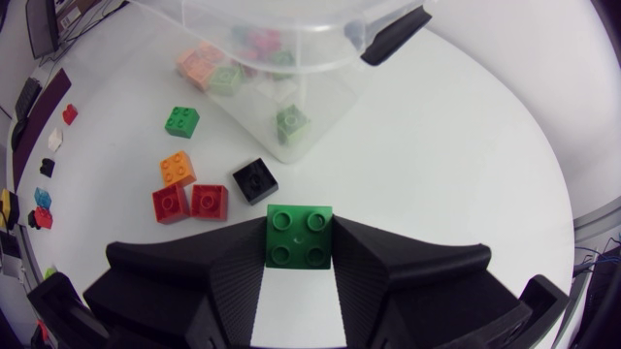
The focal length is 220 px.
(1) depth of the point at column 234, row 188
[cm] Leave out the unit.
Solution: 21.7
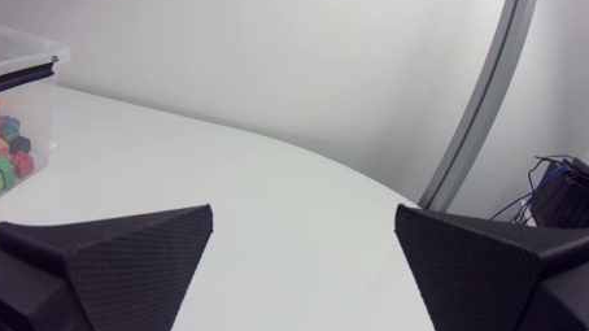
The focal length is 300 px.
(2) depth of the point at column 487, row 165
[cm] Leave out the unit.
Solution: 90.0
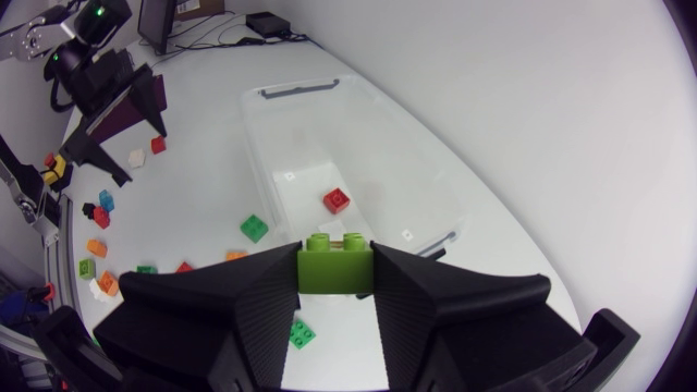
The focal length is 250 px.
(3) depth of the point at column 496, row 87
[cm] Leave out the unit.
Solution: 41.3
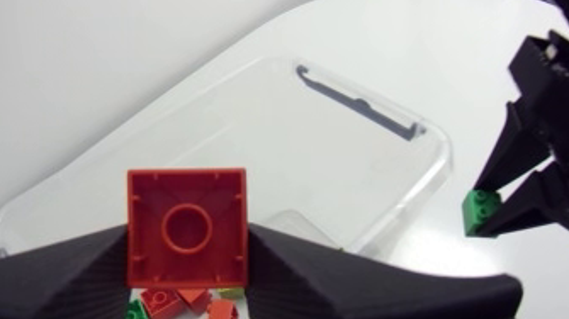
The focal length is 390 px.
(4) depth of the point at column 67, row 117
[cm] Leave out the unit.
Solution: 50.8
